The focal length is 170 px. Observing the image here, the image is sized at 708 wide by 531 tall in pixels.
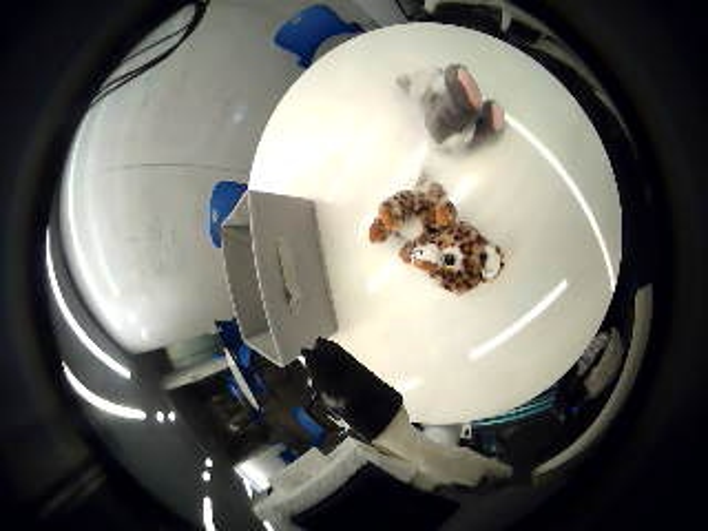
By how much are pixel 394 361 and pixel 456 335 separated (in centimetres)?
13.9

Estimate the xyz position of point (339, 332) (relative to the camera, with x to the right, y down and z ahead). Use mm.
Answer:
(-28, 171, 380)

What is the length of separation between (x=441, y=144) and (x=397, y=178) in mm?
90

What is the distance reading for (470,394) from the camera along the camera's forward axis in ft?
0.689

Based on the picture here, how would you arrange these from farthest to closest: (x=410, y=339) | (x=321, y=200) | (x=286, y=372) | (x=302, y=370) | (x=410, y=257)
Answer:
1. (x=286, y=372)
2. (x=302, y=370)
3. (x=321, y=200)
4. (x=410, y=339)
5. (x=410, y=257)

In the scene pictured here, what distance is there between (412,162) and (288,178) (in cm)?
34.7

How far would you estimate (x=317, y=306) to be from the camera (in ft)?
1.118

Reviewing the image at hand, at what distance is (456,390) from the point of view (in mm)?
226

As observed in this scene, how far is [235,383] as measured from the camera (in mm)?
2623

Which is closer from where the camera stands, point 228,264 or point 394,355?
point 394,355

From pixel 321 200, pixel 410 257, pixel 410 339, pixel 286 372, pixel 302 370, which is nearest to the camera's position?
pixel 410 257

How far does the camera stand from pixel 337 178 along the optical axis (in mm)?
328

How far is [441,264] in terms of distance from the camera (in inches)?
6.87

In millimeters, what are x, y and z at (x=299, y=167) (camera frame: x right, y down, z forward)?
(-137, -251, 395)

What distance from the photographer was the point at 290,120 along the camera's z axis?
0.404 metres

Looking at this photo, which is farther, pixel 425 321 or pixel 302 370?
pixel 302 370

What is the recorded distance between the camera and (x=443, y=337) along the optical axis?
24.1 cm

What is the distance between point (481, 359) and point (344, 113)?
1.801 ft

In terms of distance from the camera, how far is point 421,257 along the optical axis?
0.176 metres

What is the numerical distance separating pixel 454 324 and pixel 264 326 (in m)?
0.482

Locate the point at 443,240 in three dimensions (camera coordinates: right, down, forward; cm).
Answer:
(10.2, -2.4, 17.0)

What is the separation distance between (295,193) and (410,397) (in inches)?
22.30
